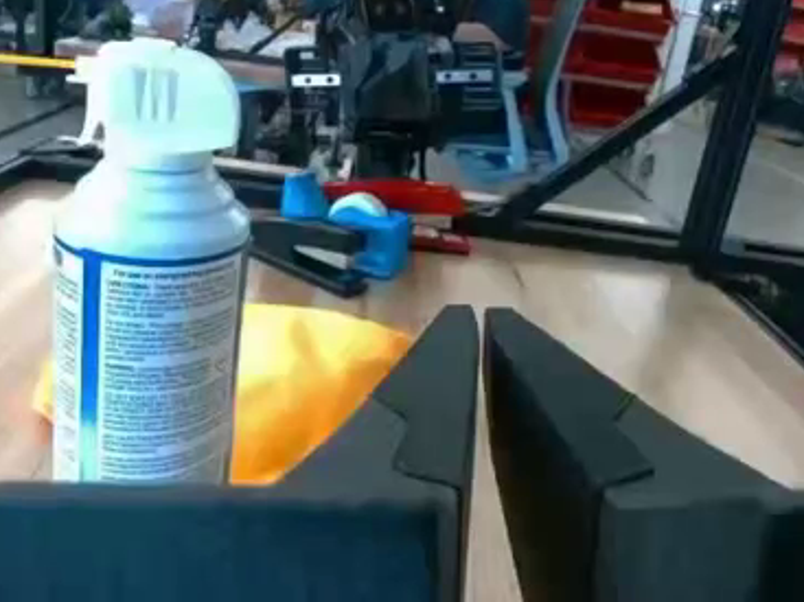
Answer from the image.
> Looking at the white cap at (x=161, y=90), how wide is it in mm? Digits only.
48
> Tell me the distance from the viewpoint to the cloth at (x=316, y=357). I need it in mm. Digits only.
426
